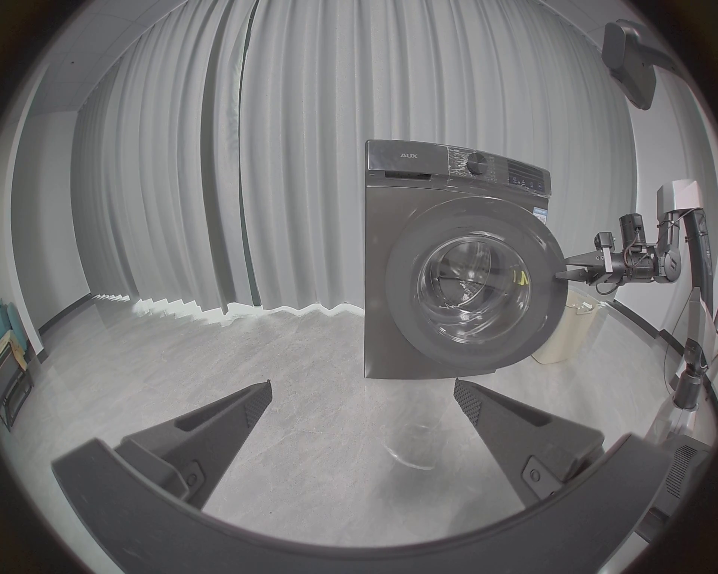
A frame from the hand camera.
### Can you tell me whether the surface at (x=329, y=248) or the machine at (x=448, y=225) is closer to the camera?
the machine at (x=448, y=225)

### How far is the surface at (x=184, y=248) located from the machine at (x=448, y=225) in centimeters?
~139.6 cm

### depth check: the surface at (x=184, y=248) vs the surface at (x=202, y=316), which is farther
the surface at (x=202, y=316)

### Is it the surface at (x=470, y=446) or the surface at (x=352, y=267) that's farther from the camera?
the surface at (x=352, y=267)

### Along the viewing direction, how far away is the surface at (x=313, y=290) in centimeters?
~126.7 cm

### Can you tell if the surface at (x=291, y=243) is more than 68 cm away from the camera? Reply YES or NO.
YES

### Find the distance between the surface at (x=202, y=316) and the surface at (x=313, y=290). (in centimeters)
~86.5 cm

